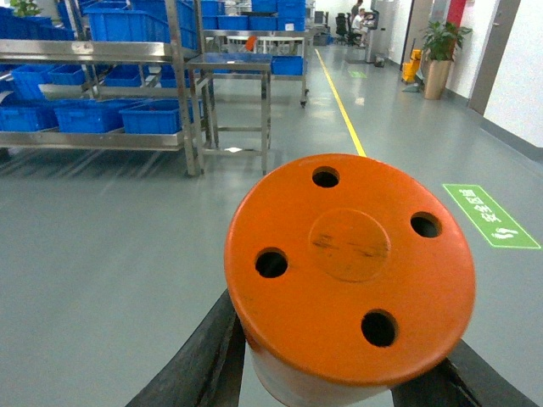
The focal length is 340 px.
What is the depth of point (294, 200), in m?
0.067
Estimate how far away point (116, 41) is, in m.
1.859
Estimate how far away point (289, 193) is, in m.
0.067
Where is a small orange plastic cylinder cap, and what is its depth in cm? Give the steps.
Position in the image: (349, 263)
Edge pixels: (311, 157), (388, 388)
Size in the image = √((388 − 311)² + (388 − 157)²) = 243 px
Physical size ≈ 4.7 cm
Distance = focal length × physical size ÷ size in the image = 340 × 4.7 ÷ 243 = 6.6 cm
